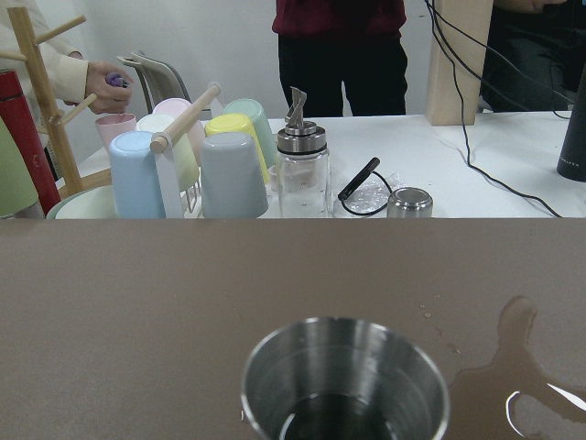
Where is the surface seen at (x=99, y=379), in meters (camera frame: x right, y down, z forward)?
(-0.116, 0.093, 0.254)

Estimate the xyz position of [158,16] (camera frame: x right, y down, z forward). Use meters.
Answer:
(-0.648, -0.989, 2.047)

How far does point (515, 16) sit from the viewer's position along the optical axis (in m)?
1.227

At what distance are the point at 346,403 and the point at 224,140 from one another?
0.970 feet

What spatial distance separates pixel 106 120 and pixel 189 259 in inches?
23.00

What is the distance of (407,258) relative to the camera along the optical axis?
34.4 cm

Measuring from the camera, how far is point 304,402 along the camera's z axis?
23.0cm

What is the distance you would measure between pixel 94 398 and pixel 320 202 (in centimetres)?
28.5

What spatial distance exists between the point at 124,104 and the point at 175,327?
27.10 inches

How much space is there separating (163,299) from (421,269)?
197 mm

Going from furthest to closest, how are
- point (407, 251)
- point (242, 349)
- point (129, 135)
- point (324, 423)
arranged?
point (129, 135) > point (407, 251) > point (242, 349) > point (324, 423)

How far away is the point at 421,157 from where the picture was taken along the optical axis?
80.3cm

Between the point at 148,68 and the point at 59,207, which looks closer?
the point at 59,207

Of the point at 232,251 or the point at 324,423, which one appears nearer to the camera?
the point at 324,423

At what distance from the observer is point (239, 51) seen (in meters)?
2.113

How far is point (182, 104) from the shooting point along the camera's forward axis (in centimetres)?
57.1

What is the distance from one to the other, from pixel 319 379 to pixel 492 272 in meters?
0.171

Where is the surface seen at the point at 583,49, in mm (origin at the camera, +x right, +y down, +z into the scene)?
(791, -470, 1152)

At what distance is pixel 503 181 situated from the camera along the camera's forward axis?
693 millimetres

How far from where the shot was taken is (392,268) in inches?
13.15

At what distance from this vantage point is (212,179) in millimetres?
442

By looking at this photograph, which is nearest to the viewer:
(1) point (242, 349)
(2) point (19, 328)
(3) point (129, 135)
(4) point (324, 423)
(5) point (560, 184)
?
(4) point (324, 423)

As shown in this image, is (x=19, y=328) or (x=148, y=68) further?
(x=148, y=68)
